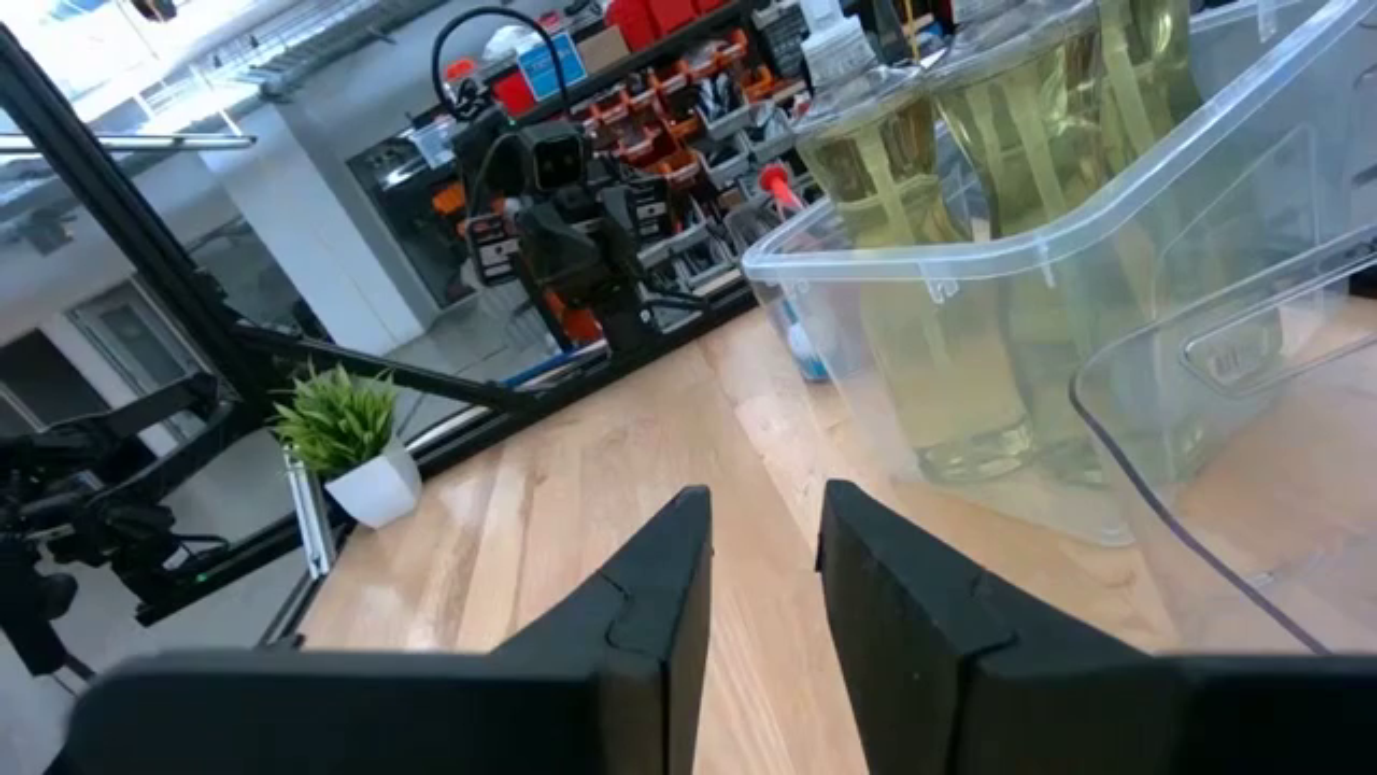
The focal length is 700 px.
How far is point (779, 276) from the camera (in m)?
0.316
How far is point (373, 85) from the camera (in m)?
4.852
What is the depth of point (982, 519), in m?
0.334
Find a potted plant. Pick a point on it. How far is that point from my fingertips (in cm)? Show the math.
Where the fingertips would meet: at (759, 511), depth ≈ 10.9 cm
Potted plant: at (336, 438), depth ≈ 66.2 cm
Forward = object depth - fingertip depth = 66.2 - 10.9 = 55.3 cm
Right of the fingertips ≈ -35.1 cm
Down from the fingertips ≈ 2.5 cm
Total distance = √(forward² + right² + down²) = √(55.3² + (-35.1)² + 2.5²) = 65.5 cm
